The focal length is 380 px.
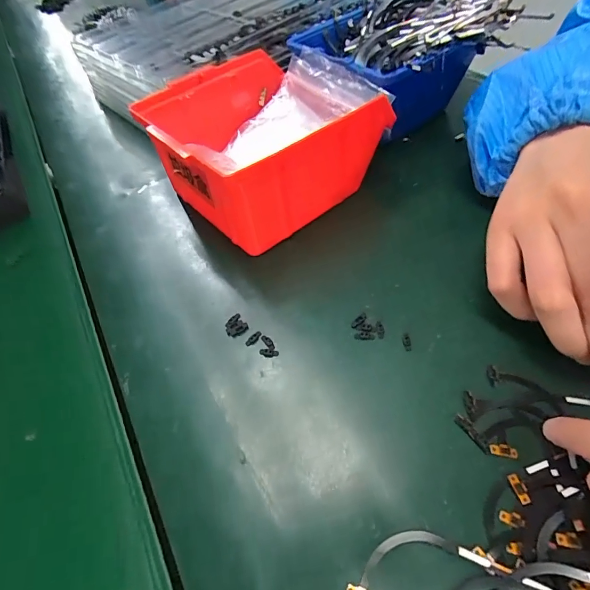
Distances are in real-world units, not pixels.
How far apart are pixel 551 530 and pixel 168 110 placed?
315mm

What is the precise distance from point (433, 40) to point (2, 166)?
14.08 inches

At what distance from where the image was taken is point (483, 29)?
0.874 feet

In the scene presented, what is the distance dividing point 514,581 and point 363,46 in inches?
13.89

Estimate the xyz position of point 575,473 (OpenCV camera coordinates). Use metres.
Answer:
(0.114, 0.072, 0.151)

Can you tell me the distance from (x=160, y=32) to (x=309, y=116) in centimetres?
22.2

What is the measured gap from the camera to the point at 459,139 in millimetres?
305

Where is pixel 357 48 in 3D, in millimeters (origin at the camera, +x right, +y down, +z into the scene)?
(52, -202, 316)

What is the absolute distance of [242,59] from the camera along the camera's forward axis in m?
0.293

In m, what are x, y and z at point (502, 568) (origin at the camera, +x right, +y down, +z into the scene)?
(0.075, 0.099, 0.135)

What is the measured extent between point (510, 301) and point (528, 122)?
104mm

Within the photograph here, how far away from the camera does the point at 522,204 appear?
0.607 feet

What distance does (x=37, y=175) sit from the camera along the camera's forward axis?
370 millimetres

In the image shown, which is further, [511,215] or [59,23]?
[59,23]

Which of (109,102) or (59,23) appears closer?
(109,102)

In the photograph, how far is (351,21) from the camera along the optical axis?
1.095 feet

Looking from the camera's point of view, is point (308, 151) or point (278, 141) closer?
point (308, 151)

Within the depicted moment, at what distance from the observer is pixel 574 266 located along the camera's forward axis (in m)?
0.160

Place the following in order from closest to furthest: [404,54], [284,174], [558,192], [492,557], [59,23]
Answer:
[492,557] → [558,192] → [284,174] → [404,54] → [59,23]

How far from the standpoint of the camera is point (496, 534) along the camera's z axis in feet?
0.472

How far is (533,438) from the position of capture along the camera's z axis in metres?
0.163

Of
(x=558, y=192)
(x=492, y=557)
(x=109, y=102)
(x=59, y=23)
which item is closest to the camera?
(x=492, y=557)

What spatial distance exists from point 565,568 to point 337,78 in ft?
0.955
